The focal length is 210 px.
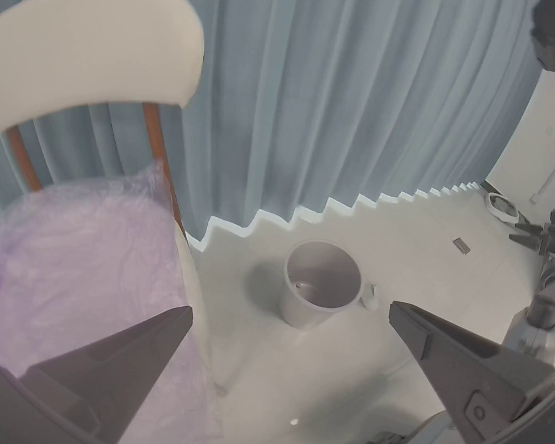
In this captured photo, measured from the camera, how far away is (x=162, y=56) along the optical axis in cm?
18.6

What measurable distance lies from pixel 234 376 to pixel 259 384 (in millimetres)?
74

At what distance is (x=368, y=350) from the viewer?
63.9cm

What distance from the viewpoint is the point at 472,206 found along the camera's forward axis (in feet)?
4.449

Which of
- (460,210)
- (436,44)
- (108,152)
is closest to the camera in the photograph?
(108,152)

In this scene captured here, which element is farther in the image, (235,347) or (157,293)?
(235,347)

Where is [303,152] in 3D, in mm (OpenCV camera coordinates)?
(88, -234, 695)

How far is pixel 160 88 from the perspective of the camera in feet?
0.702

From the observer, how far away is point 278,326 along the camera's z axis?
66.9cm

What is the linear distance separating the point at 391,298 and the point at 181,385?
0.829 m

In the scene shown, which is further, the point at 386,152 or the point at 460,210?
the point at 460,210

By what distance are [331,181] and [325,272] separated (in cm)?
39.2

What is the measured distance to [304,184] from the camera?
918 millimetres

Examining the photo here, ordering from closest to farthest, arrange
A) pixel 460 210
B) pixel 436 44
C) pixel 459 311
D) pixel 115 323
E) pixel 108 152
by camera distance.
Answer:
pixel 115 323 → pixel 108 152 → pixel 436 44 → pixel 459 311 → pixel 460 210

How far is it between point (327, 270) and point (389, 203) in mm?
760

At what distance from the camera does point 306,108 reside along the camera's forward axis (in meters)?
0.596

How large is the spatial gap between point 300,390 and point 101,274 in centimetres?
59.9

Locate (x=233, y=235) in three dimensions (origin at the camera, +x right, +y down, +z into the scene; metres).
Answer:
(-0.182, 0.056, 0.886)

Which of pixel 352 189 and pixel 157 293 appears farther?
pixel 352 189

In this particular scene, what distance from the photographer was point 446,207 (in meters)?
1.263

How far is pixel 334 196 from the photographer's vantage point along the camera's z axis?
106.8 centimetres

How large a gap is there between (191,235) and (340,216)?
0.700 metres

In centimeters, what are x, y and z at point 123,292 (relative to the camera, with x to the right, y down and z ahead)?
(-19.7, 9.3, 23.6)
